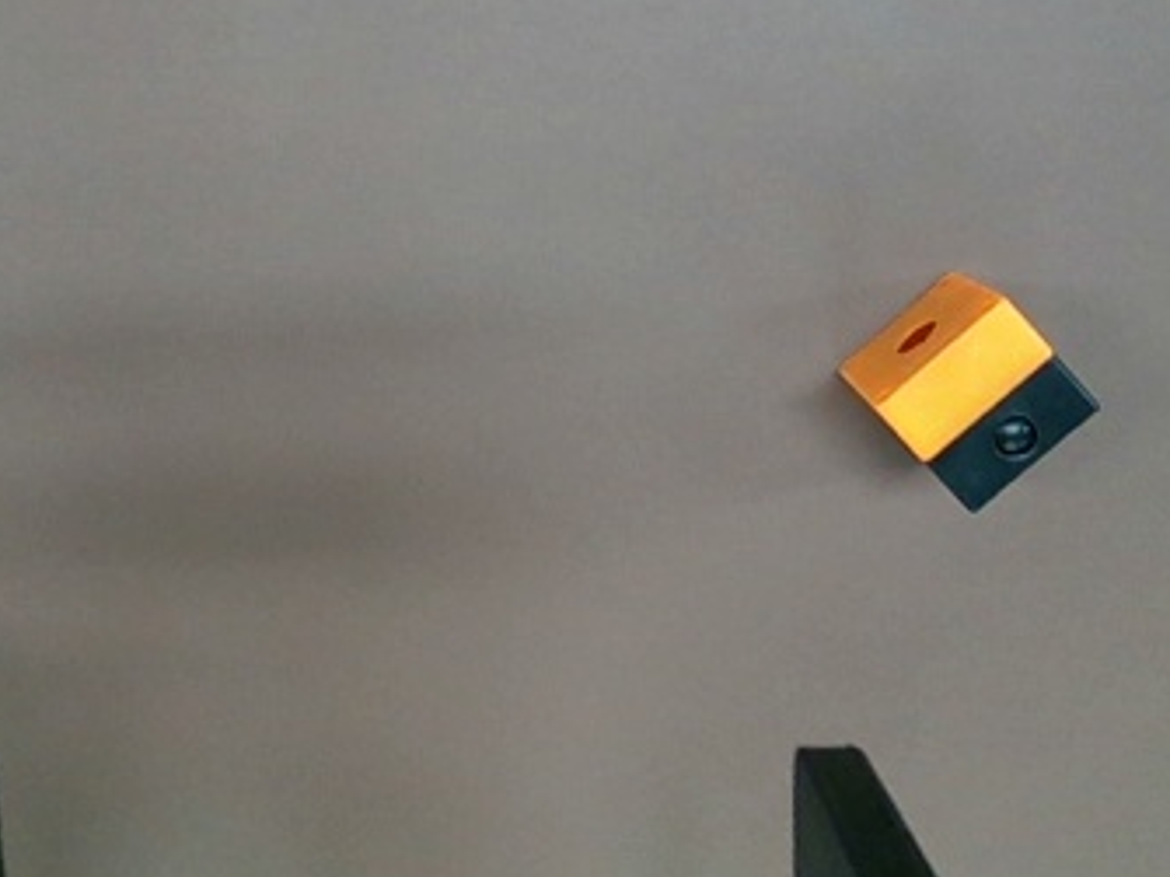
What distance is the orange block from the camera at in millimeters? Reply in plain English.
The picture puts the orange block at a depth of 568 millimeters.
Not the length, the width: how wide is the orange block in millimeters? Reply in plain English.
Edge to edge, the orange block spans 71 millimeters.
